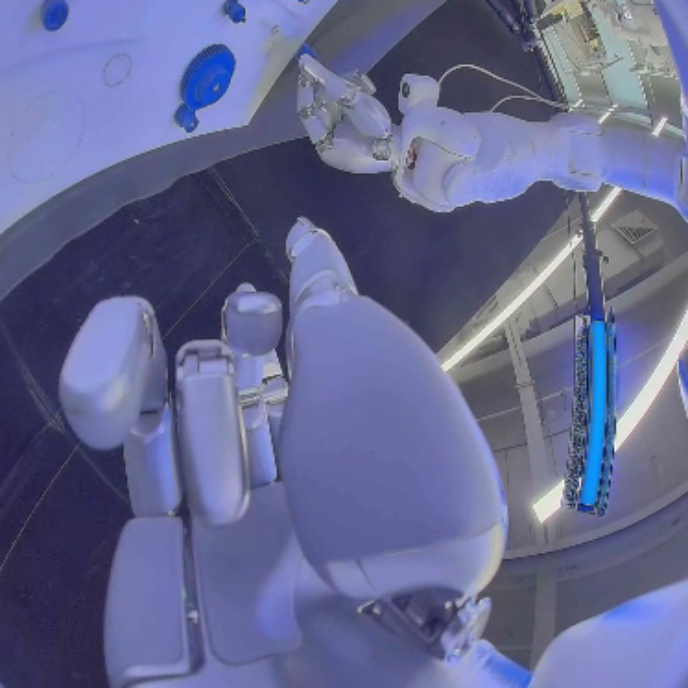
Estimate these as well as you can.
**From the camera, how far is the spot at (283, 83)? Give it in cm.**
About 30.2 cm

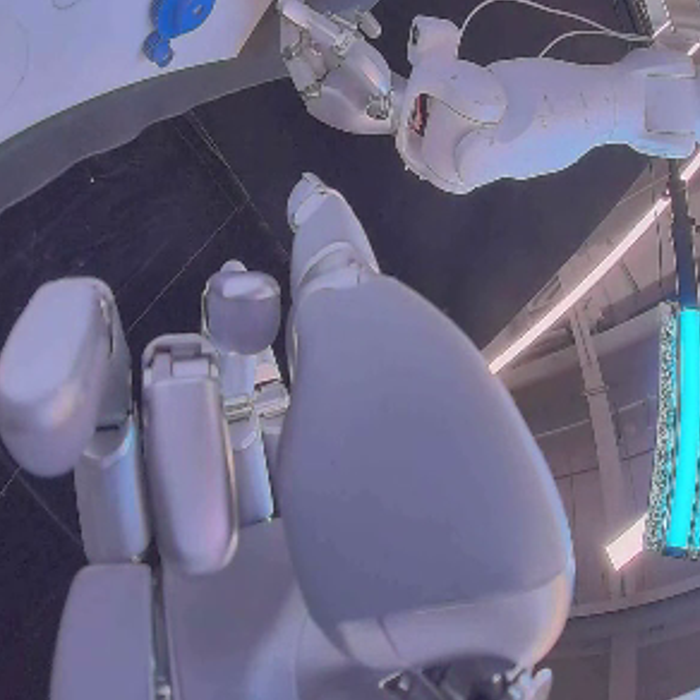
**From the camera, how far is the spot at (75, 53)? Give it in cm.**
About 12.8 cm

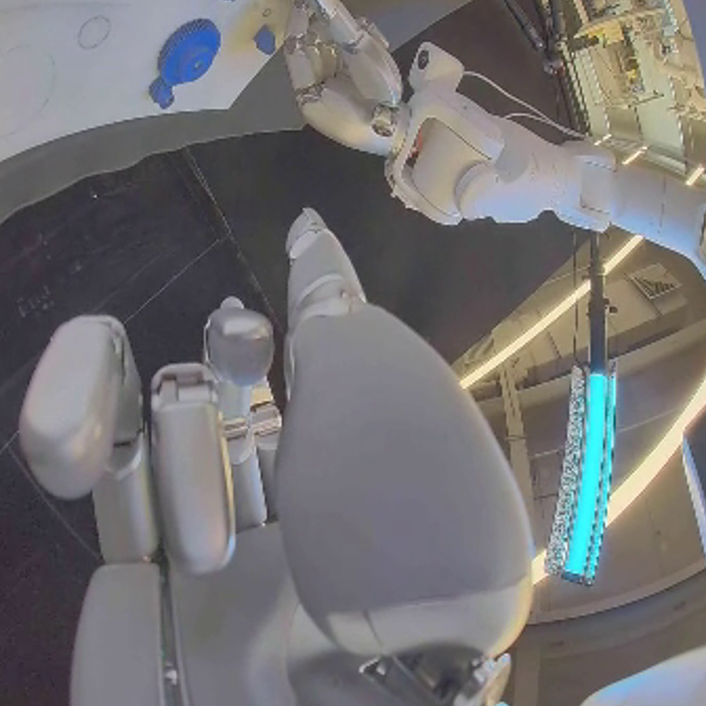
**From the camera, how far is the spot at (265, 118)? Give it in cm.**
About 48.2 cm

